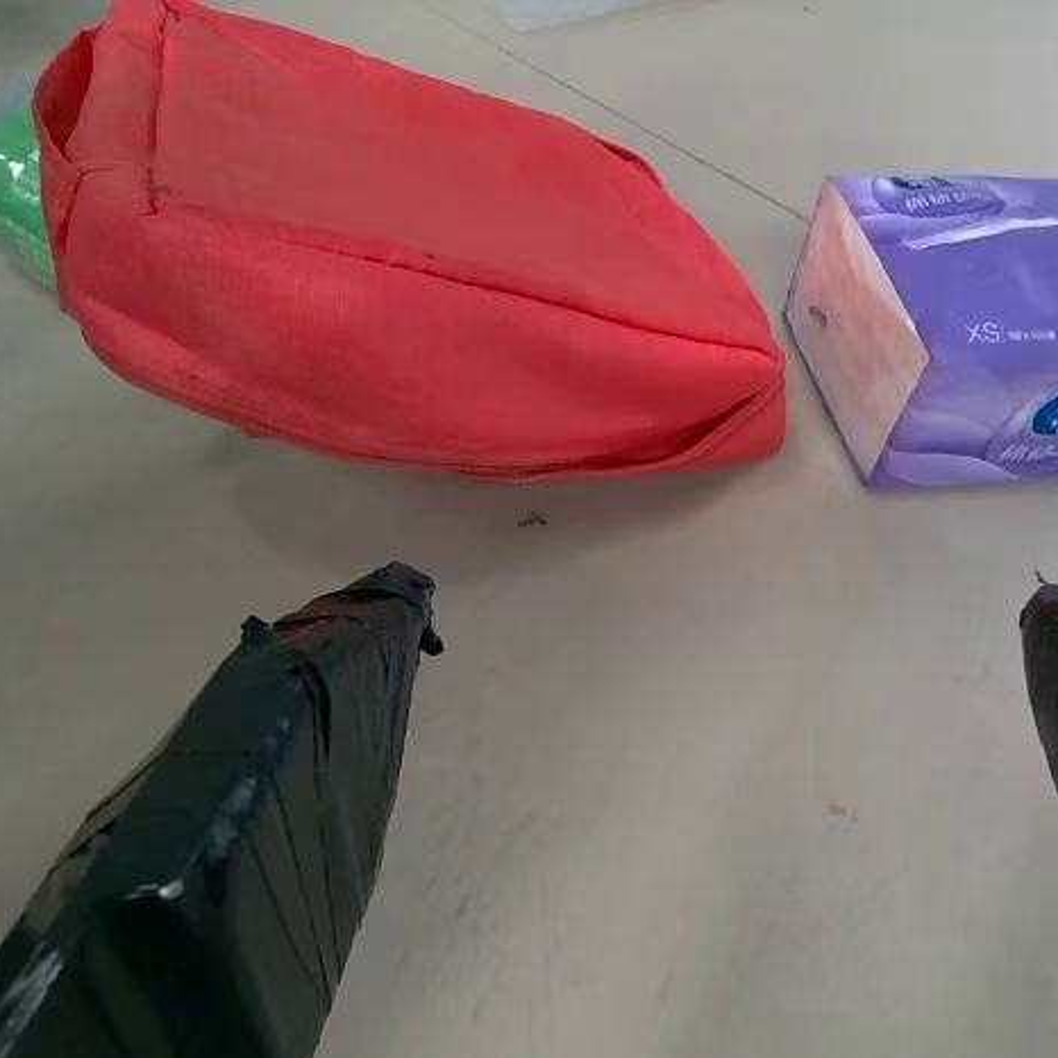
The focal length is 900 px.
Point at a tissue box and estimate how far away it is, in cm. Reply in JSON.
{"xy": [995, 330], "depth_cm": 23.6}
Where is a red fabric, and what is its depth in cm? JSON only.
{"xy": [339, 250], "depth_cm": 17.5}
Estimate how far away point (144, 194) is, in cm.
16.2
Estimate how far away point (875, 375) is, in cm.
25.4
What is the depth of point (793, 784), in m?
0.198
